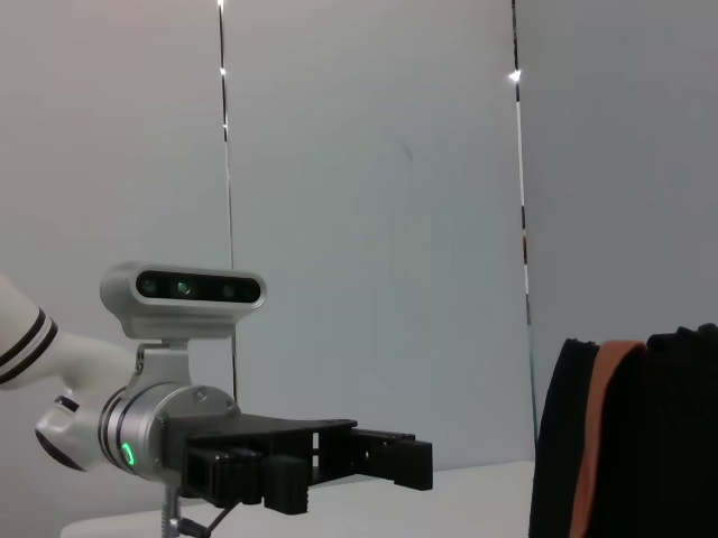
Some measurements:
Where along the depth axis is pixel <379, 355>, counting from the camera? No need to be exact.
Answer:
Approx. 87 centimetres
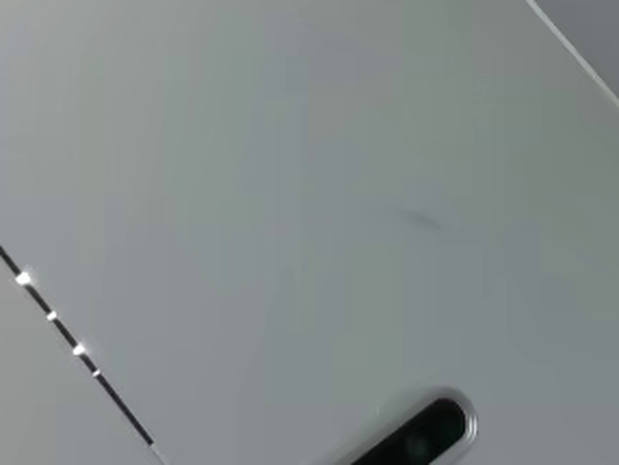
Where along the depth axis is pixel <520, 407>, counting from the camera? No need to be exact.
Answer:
Approx. 87 centimetres
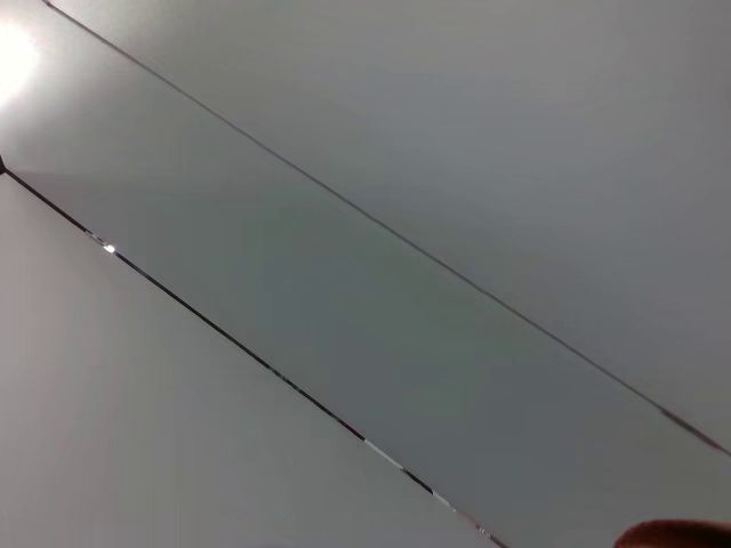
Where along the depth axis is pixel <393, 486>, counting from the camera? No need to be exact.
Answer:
Approx. 85 centimetres
